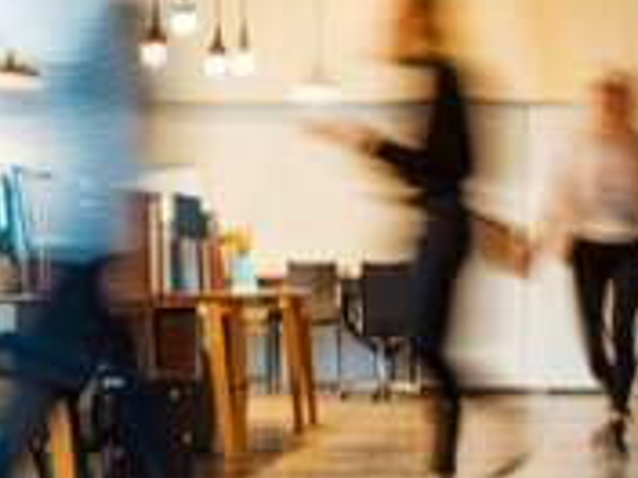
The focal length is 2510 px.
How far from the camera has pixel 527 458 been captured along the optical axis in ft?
30.5

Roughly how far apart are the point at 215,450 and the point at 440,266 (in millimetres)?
3112

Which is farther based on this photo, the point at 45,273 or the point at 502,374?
the point at 502,374

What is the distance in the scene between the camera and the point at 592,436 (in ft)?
34.6

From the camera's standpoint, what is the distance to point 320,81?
53.8 feet

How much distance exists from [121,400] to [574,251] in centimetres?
340

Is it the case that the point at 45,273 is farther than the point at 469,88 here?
No

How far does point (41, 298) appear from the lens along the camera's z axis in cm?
490

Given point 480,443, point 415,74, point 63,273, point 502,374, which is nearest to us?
point 63,273

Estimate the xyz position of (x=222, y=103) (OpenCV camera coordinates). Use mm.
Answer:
(-623, -880, 16249)

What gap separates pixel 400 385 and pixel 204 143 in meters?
2.26

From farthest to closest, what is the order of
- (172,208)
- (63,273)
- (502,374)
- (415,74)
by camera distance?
1. (502,374)
2. (172,208)
3. (415,74)
4. (63,273)

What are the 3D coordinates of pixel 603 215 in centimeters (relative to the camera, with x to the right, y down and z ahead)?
(84, -7, 753)

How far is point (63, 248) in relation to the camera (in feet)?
15.3

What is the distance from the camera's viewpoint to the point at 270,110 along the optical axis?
16255 mm

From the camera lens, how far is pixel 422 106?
6398 millimetres

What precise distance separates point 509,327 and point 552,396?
34.5 inches

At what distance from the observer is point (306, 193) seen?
53.0 feet

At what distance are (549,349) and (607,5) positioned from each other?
2244 mm

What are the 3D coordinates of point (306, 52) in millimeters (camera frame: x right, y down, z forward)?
(-87, -1233, 16645)

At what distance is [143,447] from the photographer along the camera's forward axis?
5.20 metres

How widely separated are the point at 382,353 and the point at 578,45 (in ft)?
8.79
